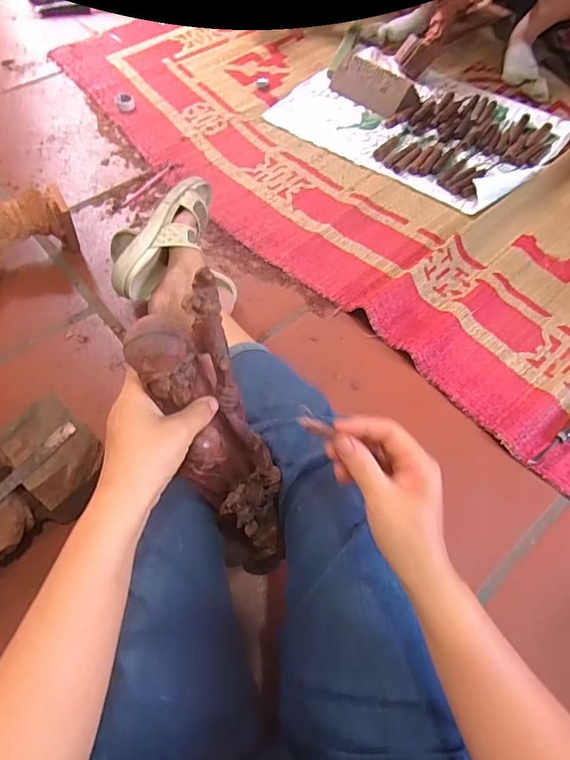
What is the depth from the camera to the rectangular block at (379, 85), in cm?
117.5
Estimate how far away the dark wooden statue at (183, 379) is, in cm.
44.0
